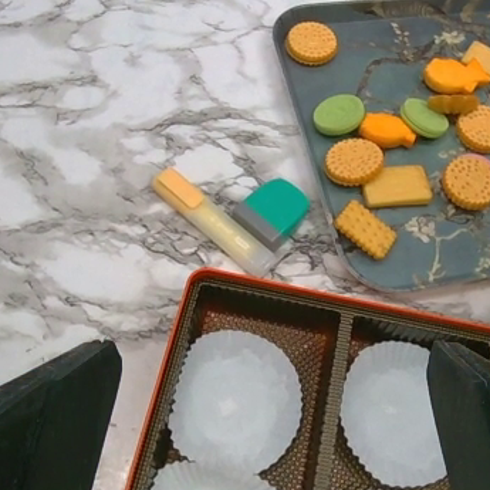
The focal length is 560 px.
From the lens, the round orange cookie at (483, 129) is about 49 centimetres away.
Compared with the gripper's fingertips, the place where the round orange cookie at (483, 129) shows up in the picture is higher.
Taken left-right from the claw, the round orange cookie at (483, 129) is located 17 centimetres to the right.
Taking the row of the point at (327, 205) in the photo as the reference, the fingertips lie below it.
